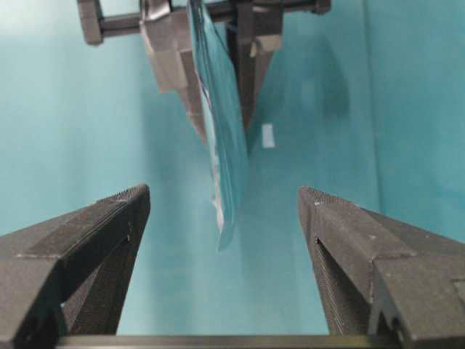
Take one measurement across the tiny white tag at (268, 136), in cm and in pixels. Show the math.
Real size ≈ 1.9 cm
Endpoints: (268, 123), (268, 147)
Size in pixels = 147 - 123 = 24 px
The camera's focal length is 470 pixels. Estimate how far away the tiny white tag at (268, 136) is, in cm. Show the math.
Distance from the camera = focal length * real size / size in pixels = 470 * 1.9 / 24 = 37.2 cm
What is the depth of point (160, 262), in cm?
36.3
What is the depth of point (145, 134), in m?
0.364
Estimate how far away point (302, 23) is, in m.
0.372
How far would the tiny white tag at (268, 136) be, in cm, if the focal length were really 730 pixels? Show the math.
Distance from the camera = focal length * real size / size in pixels = 730 * 1.9 / 24 = 57.8 cm
